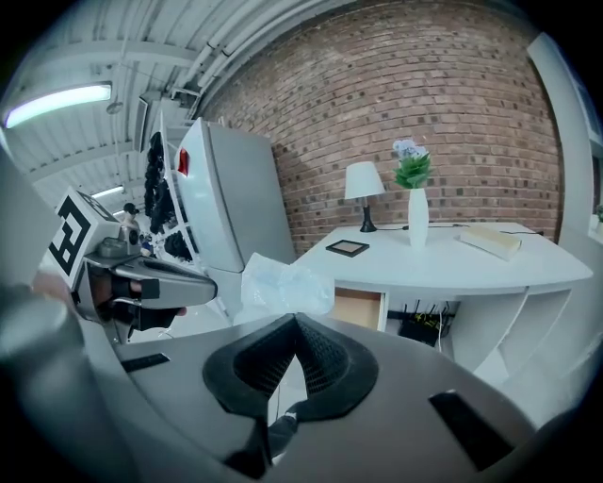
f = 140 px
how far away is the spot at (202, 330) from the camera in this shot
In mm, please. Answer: approx. 1152 mm
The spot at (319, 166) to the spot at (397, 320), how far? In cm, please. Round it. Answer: approx. 126 cm
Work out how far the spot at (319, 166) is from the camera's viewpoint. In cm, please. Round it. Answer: approx. 88 cm
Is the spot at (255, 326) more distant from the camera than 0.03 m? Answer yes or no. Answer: yes
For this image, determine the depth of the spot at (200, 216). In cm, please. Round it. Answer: approx. 74 cm
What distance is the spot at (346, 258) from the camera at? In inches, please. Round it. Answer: approx. 20 in
